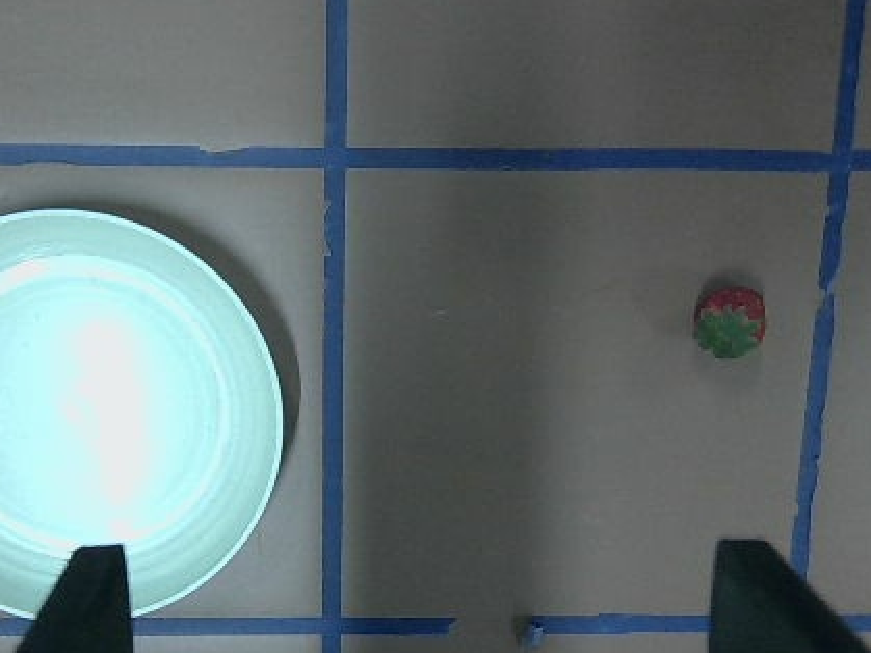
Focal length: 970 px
- Distance the end effector must still advance to come level with the plate at pixel <67, 389>? Answer in meters.
- ~0.30 m.
- Which way is the plate at pixel <67, 389> from the gripper, left or right?
- Left.
